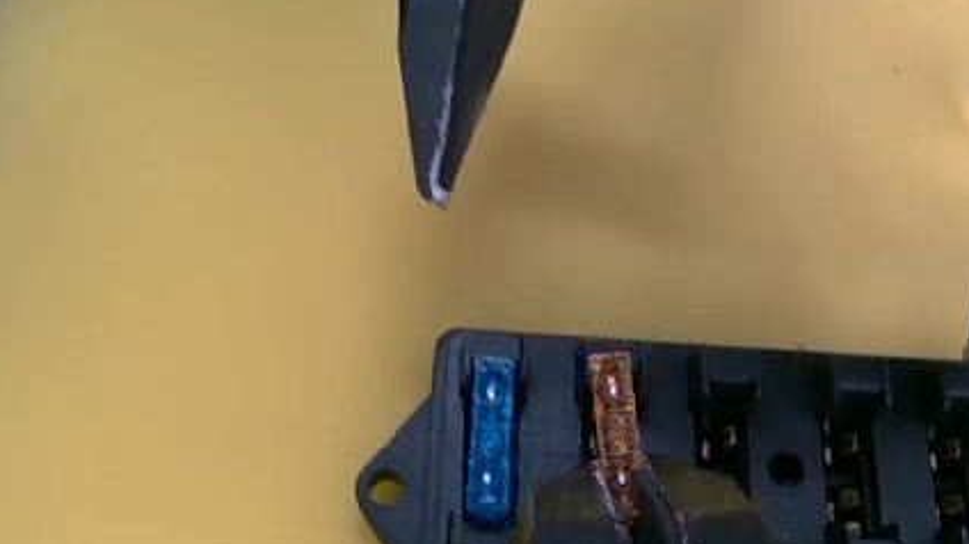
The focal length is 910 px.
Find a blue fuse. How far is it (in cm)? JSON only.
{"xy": [492, 435], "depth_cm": 11.7}
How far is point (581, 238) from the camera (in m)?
0.153
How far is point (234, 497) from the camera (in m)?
0.132
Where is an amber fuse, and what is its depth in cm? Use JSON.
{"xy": [611, 396], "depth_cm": 11.1}
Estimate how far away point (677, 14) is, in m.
0.173
